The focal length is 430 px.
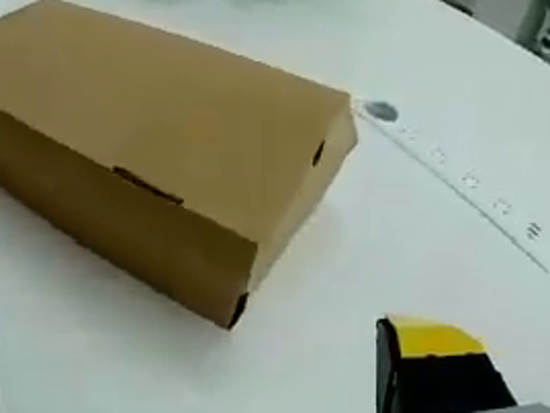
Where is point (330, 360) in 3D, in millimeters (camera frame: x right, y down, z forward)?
(36, 94, 251)

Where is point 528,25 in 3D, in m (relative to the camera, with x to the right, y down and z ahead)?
(1.811, -1.109, 2.404)

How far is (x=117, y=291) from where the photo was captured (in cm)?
25.2

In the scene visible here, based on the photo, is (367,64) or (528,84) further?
(528,84)

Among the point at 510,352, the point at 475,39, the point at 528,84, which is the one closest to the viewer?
the point at 510,352

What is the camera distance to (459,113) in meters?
0.499

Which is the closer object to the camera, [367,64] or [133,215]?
[133,215]

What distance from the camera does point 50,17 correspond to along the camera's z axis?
30.0 centimetres

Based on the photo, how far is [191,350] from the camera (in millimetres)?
237

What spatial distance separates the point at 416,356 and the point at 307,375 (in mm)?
163

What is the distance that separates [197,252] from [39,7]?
0.282 metres

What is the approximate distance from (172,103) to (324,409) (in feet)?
0.659

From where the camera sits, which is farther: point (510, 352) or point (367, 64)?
point (367, 64)

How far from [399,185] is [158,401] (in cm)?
26.9

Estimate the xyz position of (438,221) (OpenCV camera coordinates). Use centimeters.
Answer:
(14.1, 1.7, 35.4)

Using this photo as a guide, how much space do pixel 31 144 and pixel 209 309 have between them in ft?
0.462

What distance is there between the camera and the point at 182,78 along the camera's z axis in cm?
26.4

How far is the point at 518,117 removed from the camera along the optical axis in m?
0.529

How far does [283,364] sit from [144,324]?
0.085m

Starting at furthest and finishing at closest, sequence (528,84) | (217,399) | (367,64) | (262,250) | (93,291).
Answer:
(528,84), (367,64), (93,291), (217,399), (262,250)

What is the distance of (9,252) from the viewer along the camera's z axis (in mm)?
247

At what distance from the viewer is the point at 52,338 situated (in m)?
0.218

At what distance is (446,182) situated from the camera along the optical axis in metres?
0.395
